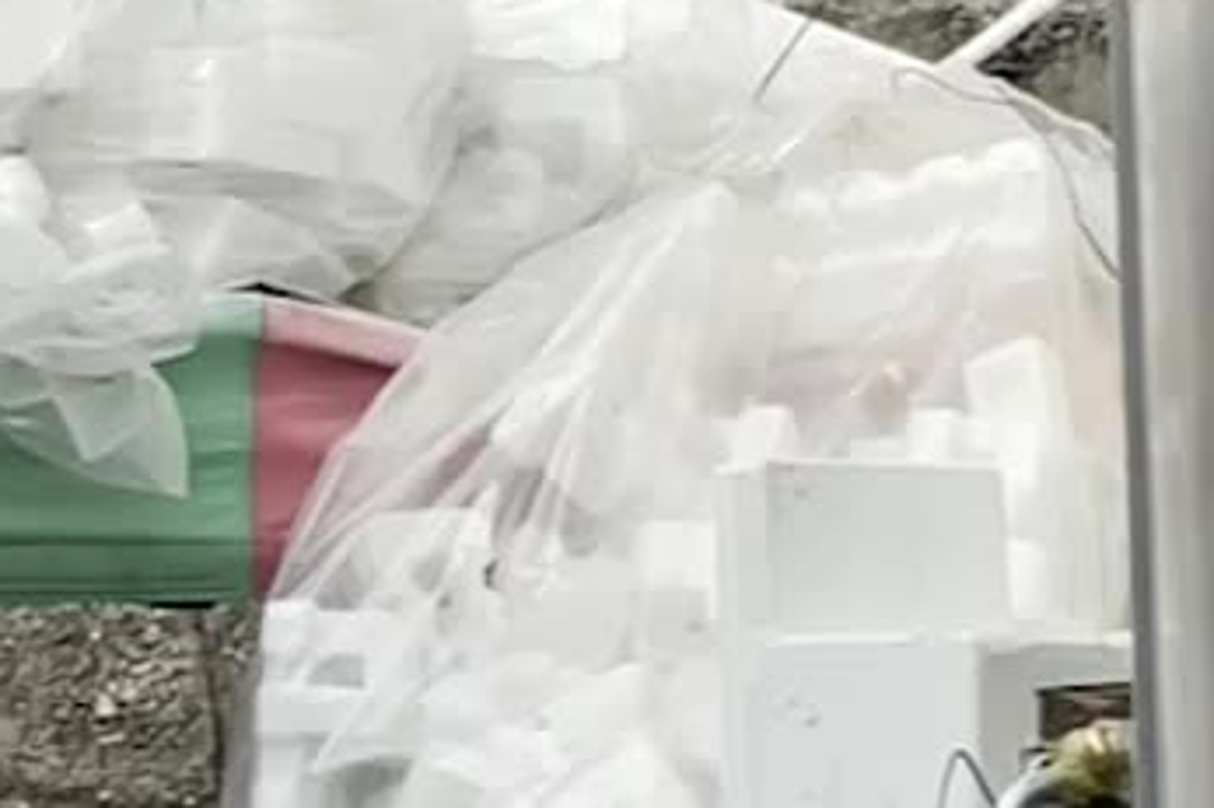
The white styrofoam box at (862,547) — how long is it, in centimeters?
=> 25.6 centimeters
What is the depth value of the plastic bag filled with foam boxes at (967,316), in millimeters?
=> 4590 millimeters
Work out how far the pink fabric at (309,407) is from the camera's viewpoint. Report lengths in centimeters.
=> 484.4 centimeters
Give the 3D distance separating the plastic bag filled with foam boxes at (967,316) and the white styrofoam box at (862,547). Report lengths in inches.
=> 33.2 inches
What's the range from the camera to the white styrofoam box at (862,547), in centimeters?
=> 380.0 centimeters
